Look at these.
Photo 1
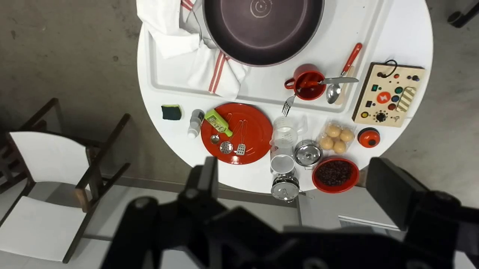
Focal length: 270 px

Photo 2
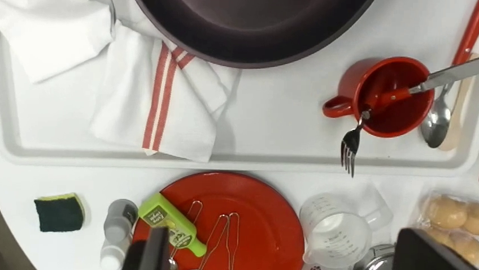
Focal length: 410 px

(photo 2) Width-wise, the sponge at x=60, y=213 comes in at 7.1 cm.
